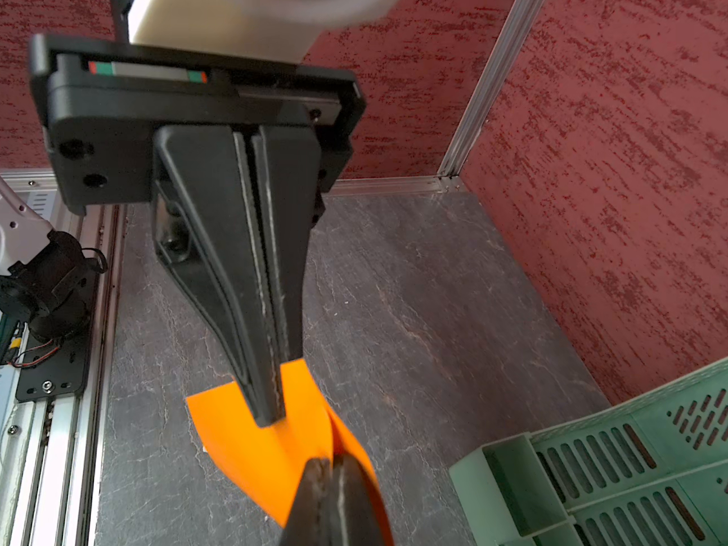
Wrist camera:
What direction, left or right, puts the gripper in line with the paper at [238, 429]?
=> Left.
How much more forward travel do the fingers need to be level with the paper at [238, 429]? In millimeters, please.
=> Approx. 27 mm.
